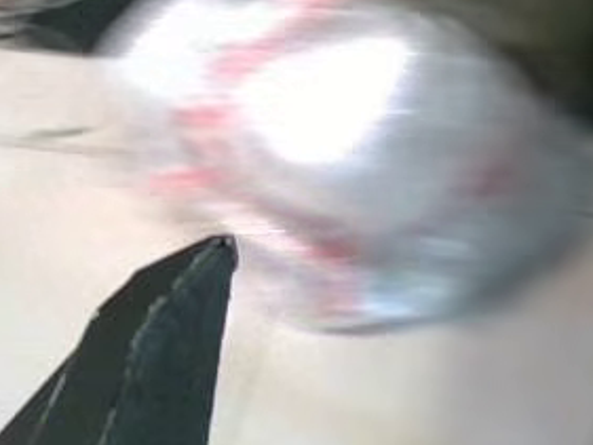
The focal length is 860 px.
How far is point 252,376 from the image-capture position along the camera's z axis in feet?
3.302

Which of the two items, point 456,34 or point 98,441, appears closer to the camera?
point 98,441

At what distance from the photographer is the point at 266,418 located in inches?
38.23

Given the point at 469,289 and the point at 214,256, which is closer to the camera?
the point at 214,256

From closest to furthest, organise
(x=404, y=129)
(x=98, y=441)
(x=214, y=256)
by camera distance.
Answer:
(x=98, y=441)
(x=214, y=256)
(x=404, y=129)

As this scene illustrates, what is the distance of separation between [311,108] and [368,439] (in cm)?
35.5

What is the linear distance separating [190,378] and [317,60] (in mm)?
835

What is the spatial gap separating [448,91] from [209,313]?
806 mm

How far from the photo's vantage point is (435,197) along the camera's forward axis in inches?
36.17

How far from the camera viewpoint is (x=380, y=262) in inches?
38.99

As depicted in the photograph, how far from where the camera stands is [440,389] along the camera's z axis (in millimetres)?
956

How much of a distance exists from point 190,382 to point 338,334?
928 millimetres

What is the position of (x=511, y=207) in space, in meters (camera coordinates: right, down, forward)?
(0.244, -0.016, 0.965)

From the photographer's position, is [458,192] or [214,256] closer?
[214,256]

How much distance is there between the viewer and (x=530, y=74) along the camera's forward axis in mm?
992

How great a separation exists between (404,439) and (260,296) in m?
0.249

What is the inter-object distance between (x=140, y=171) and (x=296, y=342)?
0.350 meters

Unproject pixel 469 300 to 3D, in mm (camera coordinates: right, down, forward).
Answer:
(202, 92, 1007)

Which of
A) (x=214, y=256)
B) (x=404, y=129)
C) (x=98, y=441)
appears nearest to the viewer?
(x=98, y=441)

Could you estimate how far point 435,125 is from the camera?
881 mm

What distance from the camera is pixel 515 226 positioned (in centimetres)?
97.9

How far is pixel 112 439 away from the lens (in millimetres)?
79

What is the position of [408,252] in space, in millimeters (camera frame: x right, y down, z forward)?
(126, 33, 972)
